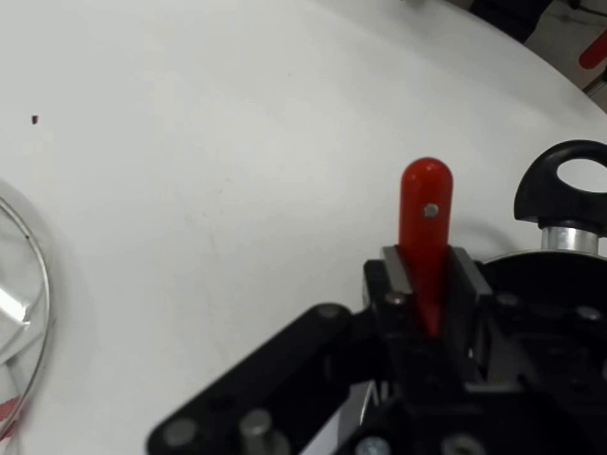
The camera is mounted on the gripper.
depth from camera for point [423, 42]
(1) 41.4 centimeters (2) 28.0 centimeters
(1)
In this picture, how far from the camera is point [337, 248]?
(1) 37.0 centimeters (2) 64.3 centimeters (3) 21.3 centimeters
(1)
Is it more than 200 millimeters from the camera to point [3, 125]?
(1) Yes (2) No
(1)
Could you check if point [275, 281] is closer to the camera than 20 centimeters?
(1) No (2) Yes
(1)
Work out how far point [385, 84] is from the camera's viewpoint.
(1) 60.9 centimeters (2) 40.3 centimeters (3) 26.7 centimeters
(2)
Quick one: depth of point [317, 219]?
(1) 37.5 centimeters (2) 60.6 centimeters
(1)
